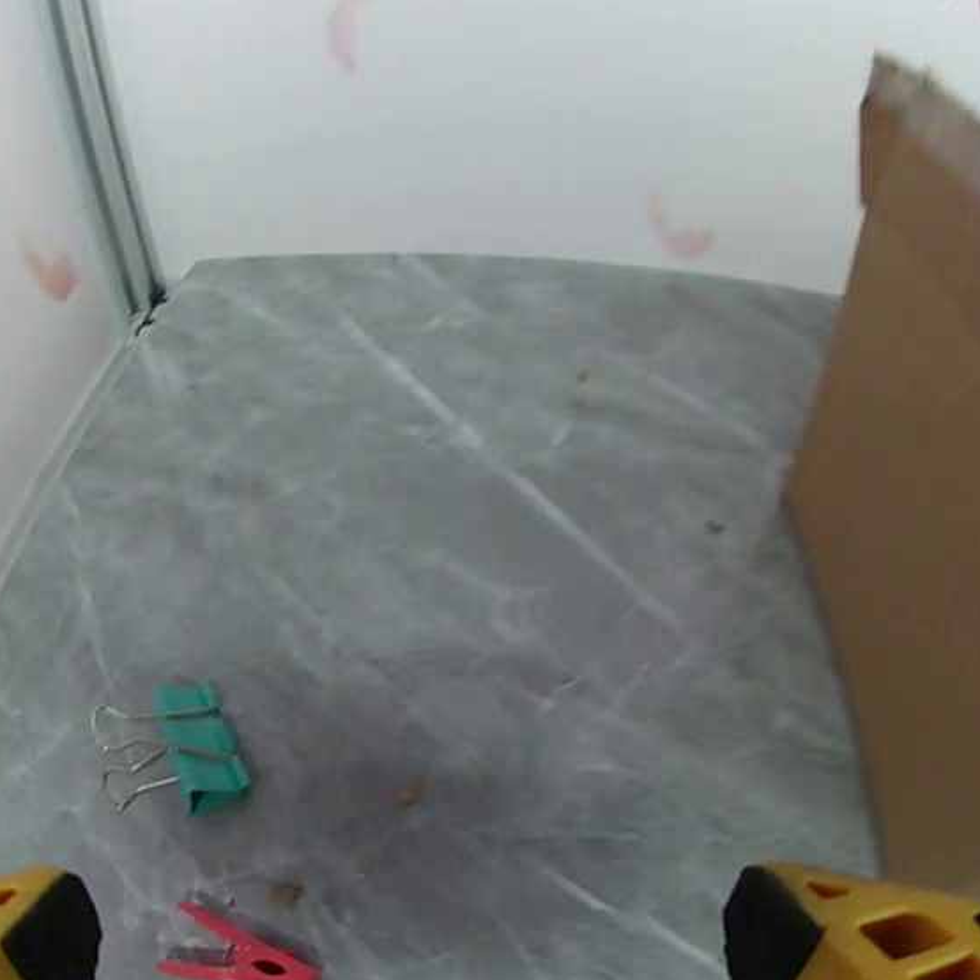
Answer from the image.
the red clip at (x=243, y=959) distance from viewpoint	213 millimetres
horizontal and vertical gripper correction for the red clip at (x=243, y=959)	60 millimetres left, then 133 millimetres down
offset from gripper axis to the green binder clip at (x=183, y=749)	88 millimetres left, then 98 millimetres down
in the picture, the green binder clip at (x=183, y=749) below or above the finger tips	above
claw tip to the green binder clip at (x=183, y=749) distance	190 millimetres
